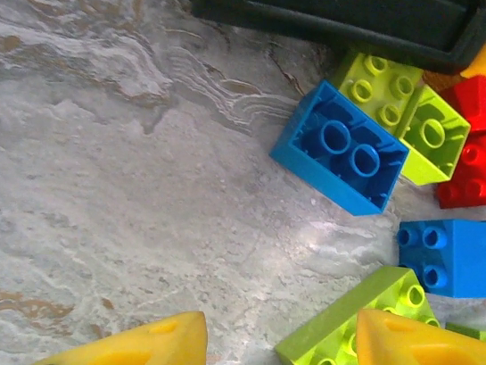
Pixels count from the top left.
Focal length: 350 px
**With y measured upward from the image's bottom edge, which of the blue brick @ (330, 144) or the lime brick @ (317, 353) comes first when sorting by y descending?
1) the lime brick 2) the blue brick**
2) the blue brick

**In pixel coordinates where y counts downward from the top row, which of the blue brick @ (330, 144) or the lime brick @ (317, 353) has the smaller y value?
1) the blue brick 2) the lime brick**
1) the blue brick

